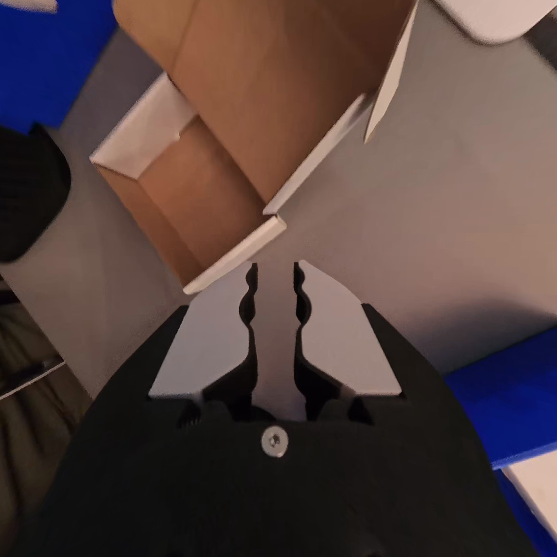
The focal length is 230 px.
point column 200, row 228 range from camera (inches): 10.0
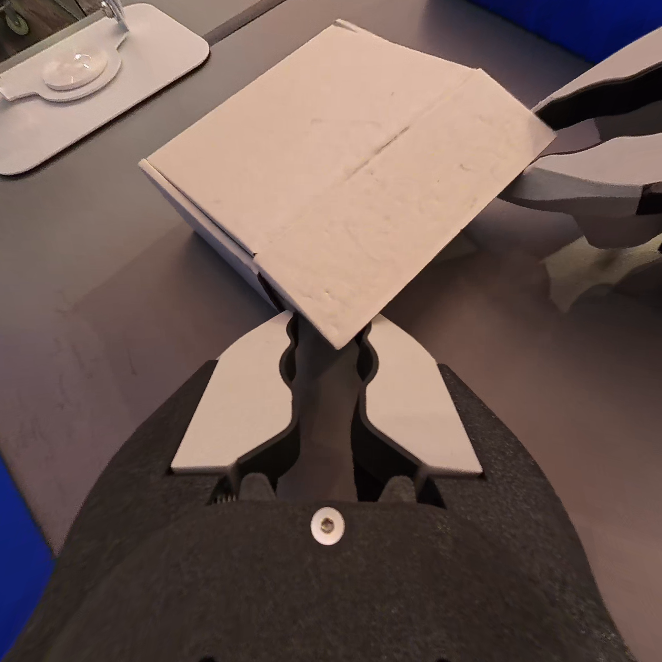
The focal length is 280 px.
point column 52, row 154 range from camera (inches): 9.4
